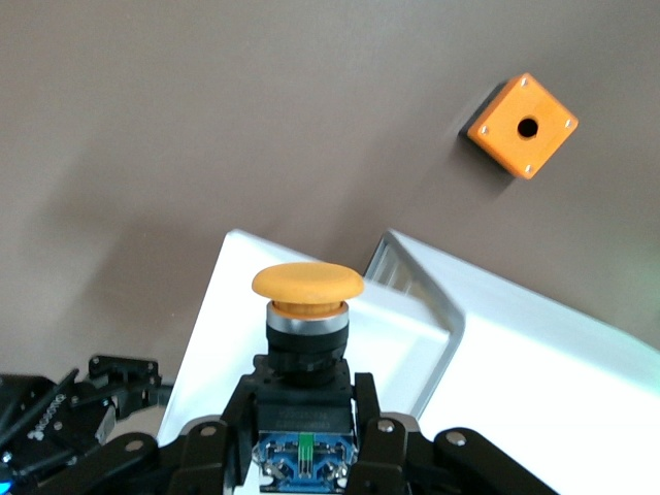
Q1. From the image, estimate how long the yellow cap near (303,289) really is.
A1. 3.8 centimetres

